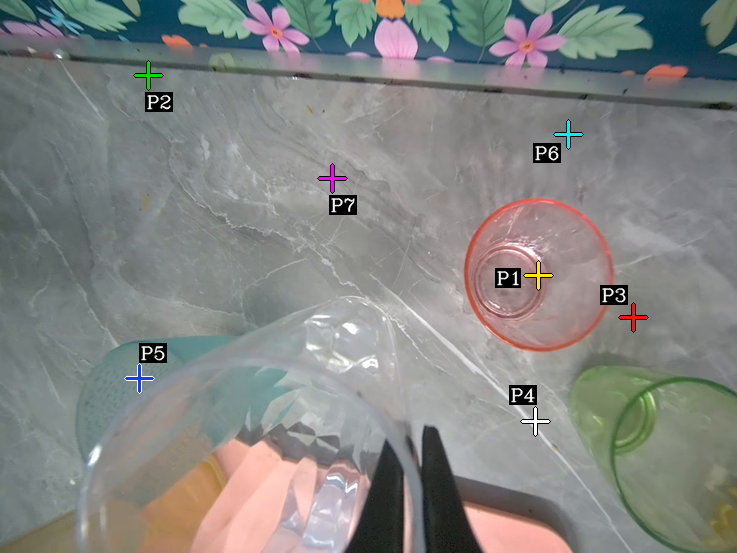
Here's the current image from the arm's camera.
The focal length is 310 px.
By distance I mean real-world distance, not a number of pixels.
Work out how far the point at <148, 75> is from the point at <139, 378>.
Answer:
About 0.322 metres.
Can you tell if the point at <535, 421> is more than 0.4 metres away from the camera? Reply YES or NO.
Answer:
NO
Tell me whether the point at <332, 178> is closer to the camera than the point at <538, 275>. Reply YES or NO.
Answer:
NO
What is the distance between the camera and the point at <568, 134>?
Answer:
The camera is 0.252 metres from the point at <568, 134>.
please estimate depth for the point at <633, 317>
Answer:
It's 0.230 metres away.
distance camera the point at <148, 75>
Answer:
It's about 0.360 metres away.
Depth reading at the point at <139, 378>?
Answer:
Close to 0.195 metres.
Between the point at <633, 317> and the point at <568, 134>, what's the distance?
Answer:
Approximately 0.158 metres.
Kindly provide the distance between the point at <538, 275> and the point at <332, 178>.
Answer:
Approximately 0.206 metres.
